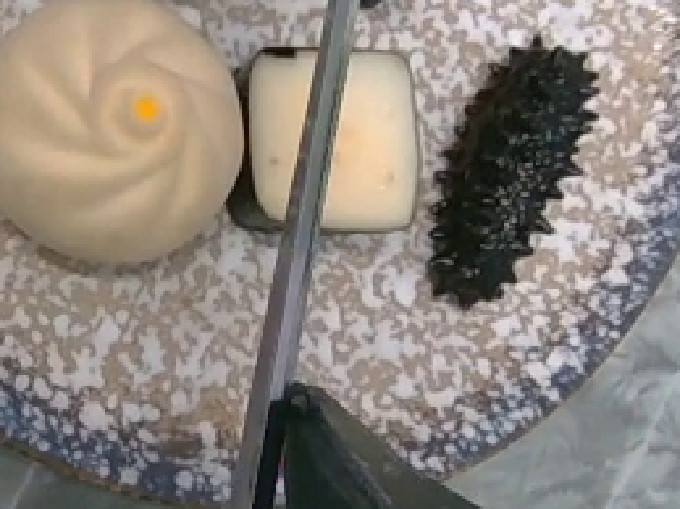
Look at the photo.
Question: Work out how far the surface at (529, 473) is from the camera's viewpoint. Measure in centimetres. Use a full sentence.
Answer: From where the picture was taken, the surface at (529, 473) is about 30.0 cm away.

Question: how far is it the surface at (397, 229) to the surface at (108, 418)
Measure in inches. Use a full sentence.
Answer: In the real scene, the surface at (397, 229) and the surface at (108, 418) are separated by 3.2 in, point to point.

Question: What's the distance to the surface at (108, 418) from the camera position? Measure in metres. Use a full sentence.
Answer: The camera is separated from the surface at (108, 418) by 0.227 m.

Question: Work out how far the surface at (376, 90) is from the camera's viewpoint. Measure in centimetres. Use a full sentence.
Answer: The camera is separated from the surface at (376, 90) by 24.5 cm.

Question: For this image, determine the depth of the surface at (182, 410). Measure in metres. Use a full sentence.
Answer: The z-distance from the camera to the surface at (182, 410) is 0.238 m.

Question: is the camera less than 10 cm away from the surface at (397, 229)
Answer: no

